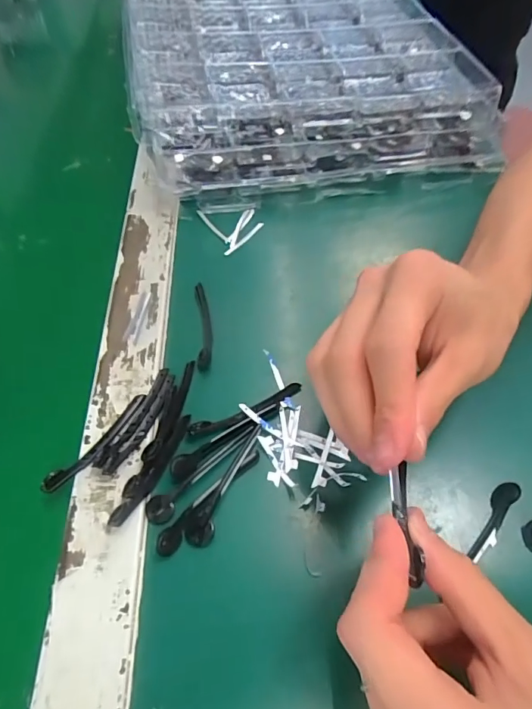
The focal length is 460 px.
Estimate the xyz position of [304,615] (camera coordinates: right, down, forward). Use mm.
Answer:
(19, 130, 214)

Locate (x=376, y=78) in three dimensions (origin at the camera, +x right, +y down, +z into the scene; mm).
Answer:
(101, -245, 443)

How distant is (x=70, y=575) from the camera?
0.218 meters

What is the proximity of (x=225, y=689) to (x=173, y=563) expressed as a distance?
0.199ft

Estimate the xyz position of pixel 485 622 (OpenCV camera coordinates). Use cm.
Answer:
(7.8, 9.6, 15.2)

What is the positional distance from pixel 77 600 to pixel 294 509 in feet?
0.373

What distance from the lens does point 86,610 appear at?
0.208 meters

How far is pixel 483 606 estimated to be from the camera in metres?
0.156

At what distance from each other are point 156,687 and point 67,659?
4.2 centimetres

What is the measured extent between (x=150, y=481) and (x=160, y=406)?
4.8cm

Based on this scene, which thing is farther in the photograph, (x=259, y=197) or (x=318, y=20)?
(x=318, y=20)

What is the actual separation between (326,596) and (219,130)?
13.25 inches

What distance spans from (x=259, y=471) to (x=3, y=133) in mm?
583

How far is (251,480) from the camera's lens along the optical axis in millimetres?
249

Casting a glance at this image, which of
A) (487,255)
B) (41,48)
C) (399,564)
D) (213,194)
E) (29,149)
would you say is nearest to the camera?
(399,564)

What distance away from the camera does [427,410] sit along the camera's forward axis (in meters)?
0.193

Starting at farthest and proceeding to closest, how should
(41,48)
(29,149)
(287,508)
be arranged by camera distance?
(41,48) → (29,149) → (287,508)

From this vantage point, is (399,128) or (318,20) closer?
(399,128)

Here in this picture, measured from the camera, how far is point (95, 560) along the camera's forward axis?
0.222m

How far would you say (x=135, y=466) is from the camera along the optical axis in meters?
0.253

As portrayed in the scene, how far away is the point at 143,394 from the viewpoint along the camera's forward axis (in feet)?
0.925

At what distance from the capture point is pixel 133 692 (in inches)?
7.41
